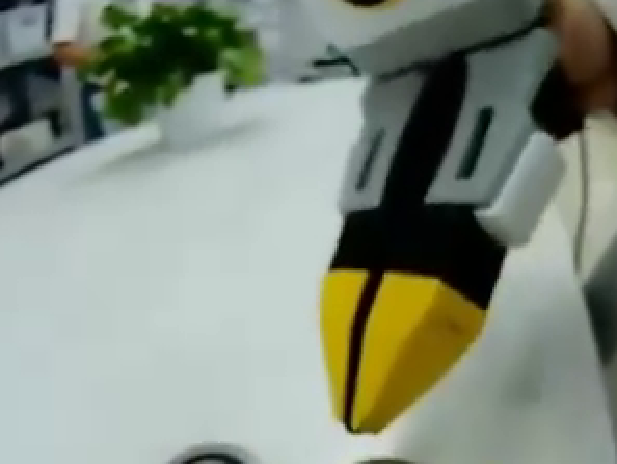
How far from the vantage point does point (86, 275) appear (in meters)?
0.349

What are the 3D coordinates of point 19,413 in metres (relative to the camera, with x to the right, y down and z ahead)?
(-0.168, 0.093, 0.196)

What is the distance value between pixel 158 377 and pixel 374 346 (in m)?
0.145

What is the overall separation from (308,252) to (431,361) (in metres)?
0.213

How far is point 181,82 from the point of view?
0.726 m

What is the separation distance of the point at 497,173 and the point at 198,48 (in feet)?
2.350

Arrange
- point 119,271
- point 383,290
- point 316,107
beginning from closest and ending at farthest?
point 383,290, point 119,271, point 316,107

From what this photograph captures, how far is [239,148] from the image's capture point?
711 millimetres

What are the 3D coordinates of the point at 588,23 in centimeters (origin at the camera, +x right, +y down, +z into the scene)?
(10.8, -8.9, 13.9)

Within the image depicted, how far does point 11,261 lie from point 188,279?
0.283m

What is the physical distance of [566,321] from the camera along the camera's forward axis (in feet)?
0.669

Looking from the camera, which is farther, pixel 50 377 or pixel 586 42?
pixel 50 377

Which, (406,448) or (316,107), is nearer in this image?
(406,448)

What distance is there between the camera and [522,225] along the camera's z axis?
0.357 ft

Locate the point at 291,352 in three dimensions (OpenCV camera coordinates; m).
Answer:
(-0.009, 0.061, 0.218)

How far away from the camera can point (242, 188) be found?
495 mm

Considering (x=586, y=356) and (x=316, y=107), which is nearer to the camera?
(x=586, y=356)

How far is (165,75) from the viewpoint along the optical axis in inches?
28.31

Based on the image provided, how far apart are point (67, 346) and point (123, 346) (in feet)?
0.155

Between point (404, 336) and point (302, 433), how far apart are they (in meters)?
0.085

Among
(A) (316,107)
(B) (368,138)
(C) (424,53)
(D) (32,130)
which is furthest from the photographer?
(D) (32,130)

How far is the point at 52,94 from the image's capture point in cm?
253.6

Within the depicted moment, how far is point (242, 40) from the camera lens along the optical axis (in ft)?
2.441
